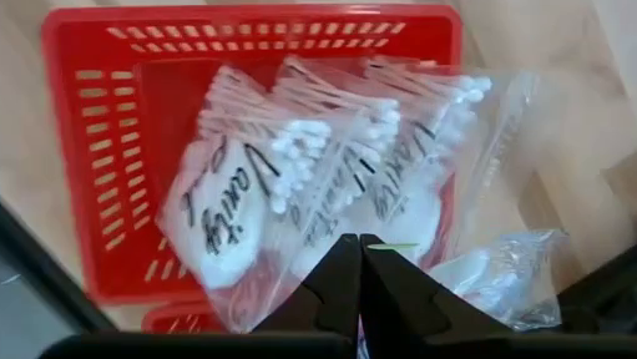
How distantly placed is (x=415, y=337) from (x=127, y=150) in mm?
165

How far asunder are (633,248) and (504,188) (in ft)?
0.33

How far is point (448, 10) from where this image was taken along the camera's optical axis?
0.15 metres

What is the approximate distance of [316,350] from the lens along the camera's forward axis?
0.04 m

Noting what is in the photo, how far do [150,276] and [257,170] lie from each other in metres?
0.07

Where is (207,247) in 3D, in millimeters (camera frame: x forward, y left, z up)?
(146, 40, -25)

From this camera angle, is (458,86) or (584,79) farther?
(584,79)

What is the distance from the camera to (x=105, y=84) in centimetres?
16.7

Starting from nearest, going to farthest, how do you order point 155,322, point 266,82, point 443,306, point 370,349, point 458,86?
point 443,306 → point 370,349 → point 458,86 → point 155,322 → point 266,82

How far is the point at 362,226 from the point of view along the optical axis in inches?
5.83

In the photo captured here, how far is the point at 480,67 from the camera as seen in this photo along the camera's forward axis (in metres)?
0.22

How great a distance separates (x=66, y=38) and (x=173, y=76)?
5.8 cm

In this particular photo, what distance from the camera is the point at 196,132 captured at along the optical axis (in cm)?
20.2

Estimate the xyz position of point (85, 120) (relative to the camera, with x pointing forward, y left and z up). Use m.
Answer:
(0.154, 0.089, 0.023)

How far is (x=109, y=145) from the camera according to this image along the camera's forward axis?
170mm

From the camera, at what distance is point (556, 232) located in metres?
0.24

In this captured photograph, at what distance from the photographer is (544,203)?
241 millimetres

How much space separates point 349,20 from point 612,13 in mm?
167

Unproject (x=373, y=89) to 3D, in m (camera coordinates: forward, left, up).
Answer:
(0.156, -0.021, 0.035)

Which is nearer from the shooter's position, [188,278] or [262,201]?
[262,201]

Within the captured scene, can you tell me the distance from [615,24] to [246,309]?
0.799ft

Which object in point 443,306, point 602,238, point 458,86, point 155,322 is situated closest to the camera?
point 443,306

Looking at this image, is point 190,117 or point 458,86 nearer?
point 458,86
